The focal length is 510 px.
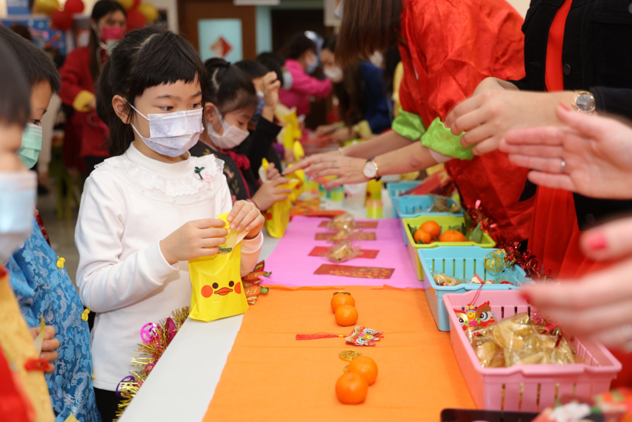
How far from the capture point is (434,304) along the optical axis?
131cm

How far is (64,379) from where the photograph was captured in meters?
1.30

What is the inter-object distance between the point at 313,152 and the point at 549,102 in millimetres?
3464

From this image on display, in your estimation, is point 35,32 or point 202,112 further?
point 35,32

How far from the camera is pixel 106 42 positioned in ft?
12.4

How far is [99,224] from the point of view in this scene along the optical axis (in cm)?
141

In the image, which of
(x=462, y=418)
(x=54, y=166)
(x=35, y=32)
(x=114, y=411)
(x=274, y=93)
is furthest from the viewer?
(x=35, y=32)

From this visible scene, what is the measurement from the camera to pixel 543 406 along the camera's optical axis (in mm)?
882

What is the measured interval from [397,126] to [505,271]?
1.27 m

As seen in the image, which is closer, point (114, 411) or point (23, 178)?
point (23, 178)

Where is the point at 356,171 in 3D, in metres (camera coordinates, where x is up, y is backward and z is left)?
(0.17, -2.24, -0.18)

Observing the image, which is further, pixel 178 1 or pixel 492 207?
pixel 178 1

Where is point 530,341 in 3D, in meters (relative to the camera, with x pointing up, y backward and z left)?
(-0.25, -0.98, -0.41)

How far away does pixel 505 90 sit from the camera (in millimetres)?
1033

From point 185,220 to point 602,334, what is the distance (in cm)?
119

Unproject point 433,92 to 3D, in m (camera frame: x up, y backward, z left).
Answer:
(0.44, -1.92, -0.44)

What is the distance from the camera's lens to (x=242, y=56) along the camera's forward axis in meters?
8.91

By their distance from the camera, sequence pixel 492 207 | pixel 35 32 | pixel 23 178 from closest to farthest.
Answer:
pixel 23 178 < pixel 492 207 < pixel 35 32

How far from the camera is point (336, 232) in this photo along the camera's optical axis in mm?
2270

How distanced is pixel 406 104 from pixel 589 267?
1531mm

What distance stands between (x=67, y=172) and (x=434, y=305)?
579cm

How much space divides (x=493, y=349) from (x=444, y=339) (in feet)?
0.68

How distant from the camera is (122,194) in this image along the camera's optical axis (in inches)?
57.7
